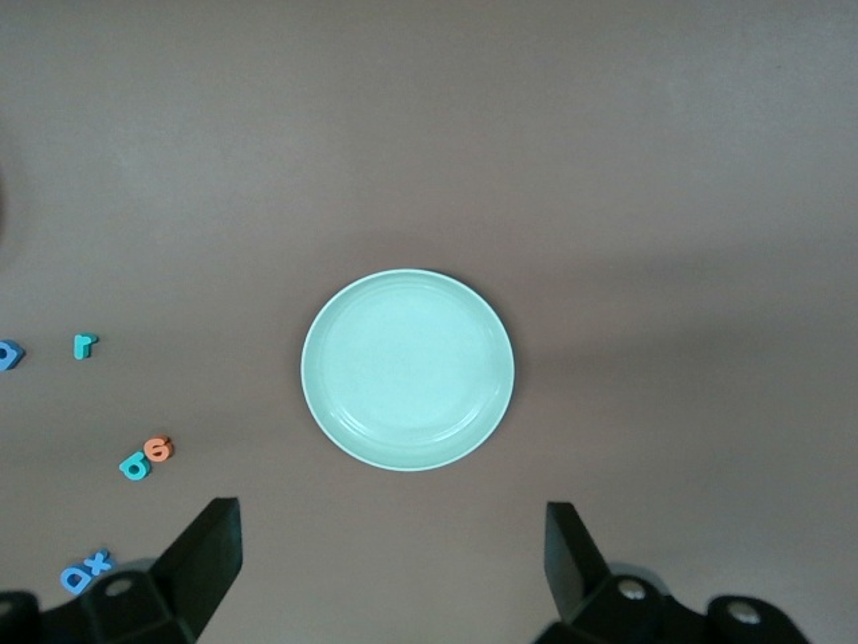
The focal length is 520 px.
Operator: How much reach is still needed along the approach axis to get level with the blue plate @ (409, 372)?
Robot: Approximately 34.2 centimeters
